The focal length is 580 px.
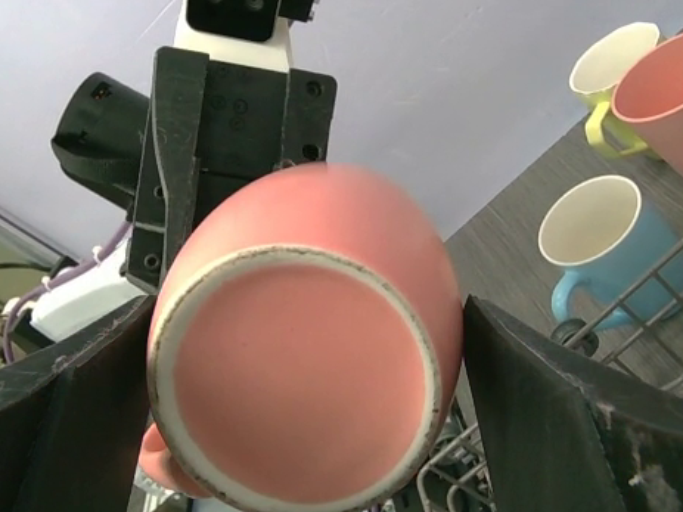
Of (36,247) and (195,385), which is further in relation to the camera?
(36,247)

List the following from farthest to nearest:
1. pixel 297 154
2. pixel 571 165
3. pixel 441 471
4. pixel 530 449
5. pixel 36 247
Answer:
pixel 36 247 > pixel 571 165 > pixel 441 471 > pixel 297 154 > pixel 530 449

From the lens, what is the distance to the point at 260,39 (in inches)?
10.21

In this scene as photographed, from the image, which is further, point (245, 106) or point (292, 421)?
point (245, 106)

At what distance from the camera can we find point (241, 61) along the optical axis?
255 millimetres

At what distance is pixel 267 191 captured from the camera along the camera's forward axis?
0.13m

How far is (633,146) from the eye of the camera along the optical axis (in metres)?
0.53

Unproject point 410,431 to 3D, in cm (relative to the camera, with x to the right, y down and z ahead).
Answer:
(1.3, 3.4, 11.2)

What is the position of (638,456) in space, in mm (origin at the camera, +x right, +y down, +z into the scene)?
(32, 21, 63)

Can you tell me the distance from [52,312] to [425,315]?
47.2cm

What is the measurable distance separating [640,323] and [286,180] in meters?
0.34

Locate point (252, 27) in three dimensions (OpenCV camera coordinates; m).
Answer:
(-0.040, -0.103, 0.256)

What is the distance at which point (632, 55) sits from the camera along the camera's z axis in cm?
51.6

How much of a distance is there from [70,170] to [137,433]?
0.25m

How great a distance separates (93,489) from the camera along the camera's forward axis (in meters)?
0.10

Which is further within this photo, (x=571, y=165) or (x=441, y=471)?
(x=571, y=165)

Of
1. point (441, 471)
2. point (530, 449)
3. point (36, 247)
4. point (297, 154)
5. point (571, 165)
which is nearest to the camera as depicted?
point (530, 449)

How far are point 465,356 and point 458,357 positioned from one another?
0.044ft

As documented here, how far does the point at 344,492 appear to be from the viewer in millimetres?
116

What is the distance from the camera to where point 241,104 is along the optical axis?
242 millimetres

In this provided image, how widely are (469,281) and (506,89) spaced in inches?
9.89

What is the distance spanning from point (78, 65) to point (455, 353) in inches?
26.75

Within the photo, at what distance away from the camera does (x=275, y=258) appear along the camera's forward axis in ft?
0.34
